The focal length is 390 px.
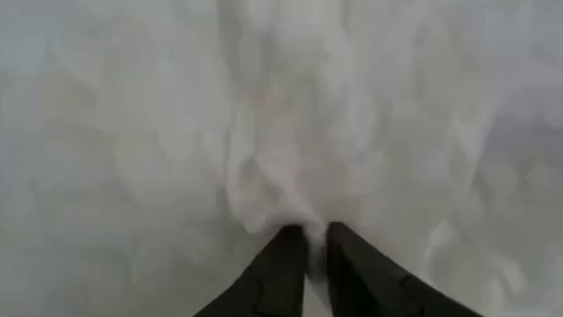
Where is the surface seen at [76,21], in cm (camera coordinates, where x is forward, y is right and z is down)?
(9.0, -4.8, -3.2)

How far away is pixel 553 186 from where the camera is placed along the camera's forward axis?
13.0cm

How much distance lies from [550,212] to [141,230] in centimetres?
13.1

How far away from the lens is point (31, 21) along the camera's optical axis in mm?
87

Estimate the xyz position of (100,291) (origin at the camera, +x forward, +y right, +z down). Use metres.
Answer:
(0.094, -0.045, 0.033)

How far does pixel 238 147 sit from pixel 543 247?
4.32 inches

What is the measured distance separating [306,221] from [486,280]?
6.7 centimetres

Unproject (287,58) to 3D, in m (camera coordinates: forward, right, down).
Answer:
(0.106, 0.002, -0.027)

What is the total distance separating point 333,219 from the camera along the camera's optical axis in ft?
0.370

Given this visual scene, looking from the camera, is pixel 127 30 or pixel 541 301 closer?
pixel 127 30

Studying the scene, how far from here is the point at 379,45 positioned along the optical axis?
0.116m

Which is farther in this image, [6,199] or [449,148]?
[449,148]

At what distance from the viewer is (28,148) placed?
87 mm

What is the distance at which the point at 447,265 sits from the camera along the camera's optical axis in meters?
0.123

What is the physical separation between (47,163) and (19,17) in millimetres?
33

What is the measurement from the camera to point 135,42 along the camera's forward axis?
0.095 meters

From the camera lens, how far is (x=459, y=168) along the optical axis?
0.398 ft

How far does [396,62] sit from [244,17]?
47 mm

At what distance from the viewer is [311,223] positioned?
0.111 metres

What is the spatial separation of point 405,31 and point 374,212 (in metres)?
0.055
